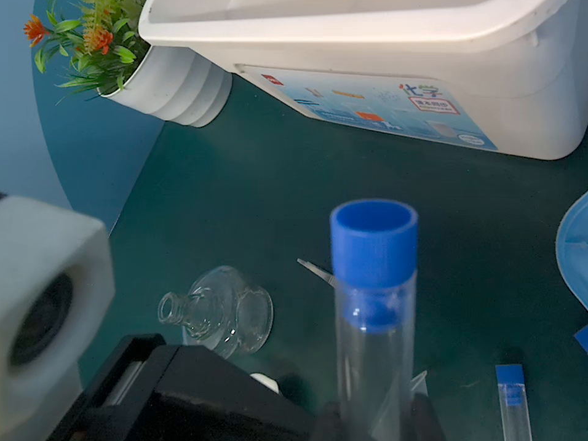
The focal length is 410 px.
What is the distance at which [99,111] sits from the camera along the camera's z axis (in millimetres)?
645

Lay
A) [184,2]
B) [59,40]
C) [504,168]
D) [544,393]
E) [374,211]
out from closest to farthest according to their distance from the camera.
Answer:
[374,211]
[544,393]
[504,168]
[184,2]
[59,40]

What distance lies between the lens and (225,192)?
1.642 feet

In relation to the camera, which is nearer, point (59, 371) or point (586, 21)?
point (59, 371)

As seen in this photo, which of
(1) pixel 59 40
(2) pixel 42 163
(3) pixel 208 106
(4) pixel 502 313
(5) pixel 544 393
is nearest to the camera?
(5) pixel 544 393

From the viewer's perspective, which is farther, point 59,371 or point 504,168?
point 504,168

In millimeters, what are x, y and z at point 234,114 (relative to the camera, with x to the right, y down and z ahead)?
(-71, -128, 537)

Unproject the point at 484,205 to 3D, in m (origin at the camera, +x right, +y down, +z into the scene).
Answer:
(0.139, -0.010, 0.281)

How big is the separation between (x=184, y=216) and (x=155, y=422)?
0.427m

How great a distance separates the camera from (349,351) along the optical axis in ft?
0.263

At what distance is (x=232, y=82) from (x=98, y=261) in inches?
19.22

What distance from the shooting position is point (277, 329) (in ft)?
1.269

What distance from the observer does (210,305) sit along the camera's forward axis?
1.206 feet

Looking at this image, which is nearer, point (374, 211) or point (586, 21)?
point (374, 211)

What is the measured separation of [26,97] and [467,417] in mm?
637

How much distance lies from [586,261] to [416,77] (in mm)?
145

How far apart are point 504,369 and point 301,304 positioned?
0.180 m

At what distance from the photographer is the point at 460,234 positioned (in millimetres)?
289

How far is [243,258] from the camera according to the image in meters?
0.446

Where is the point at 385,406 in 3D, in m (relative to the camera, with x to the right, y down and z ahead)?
(0.018, 0.033, 0.081)

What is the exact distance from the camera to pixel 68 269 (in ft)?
0.284

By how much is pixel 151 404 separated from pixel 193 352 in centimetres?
1.8

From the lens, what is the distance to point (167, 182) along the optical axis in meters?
0.596
